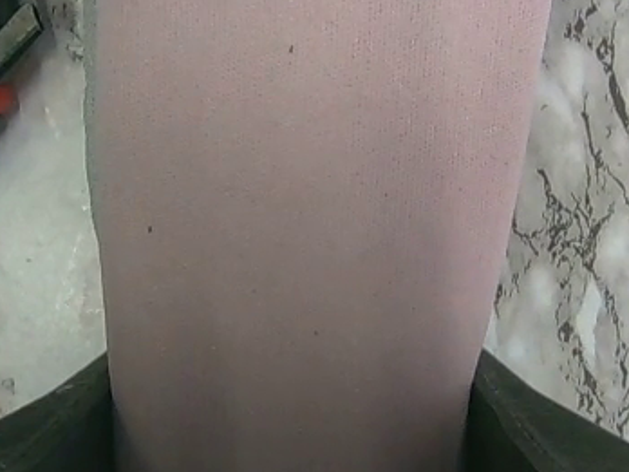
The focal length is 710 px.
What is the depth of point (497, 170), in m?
0.103
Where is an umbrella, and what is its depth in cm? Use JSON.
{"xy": [309, 181], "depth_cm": 9.9}
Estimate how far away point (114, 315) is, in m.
0.107
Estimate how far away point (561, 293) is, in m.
0.167
